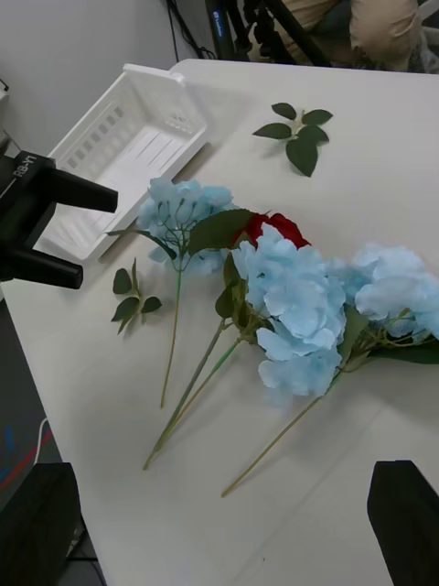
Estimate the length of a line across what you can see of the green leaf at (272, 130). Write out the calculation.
Real span ≈ 5.2 cm
Edges: (257, 130), (291, 130)
Span in the image = 291 - 257 = 34 px
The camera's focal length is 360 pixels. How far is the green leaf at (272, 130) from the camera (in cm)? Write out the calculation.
Distance = focal length · real span / span in the image = 360 · 5.2 / 34 = 55.1 cm
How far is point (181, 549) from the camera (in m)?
0.358
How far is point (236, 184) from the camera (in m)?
0.575
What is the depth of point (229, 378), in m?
0.421
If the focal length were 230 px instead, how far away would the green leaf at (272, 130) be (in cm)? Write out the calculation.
Distance = focal length · real span / span in the image = 230 · 5.2 / 34 = 35.2 cm
